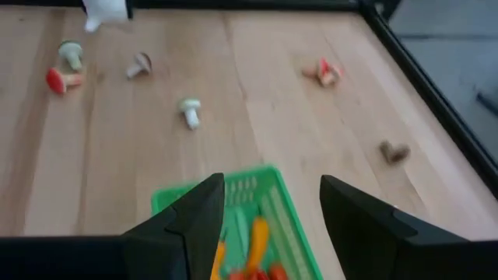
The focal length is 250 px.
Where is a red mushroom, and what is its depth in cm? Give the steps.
Pixel: (59, 81)
Opposite edges: (60, 94), (65, 74)
Apparent size = √((65 - 60)² + (94 - 74)²) = 21 px
Real size ≈ 2.4 cm
Depth = focal length × real size / apparent size = 250 × 2.4 / 21 = 28.6 cm
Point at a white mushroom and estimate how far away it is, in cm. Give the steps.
Pixel: (191, 103)
Opposite edges: (189, 98), (189, 127)
Apparent size = 127 - 98 = 29 px
Real size ≈ 3.5 cm
Depth = focal length × real size / apparent size = 250 × 3.5 / 29 = 30.2 cm
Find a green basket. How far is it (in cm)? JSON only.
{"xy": [257, 194], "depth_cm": 25.7}
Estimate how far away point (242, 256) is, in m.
0.24
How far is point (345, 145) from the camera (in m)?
0.34
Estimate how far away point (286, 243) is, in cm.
22.7
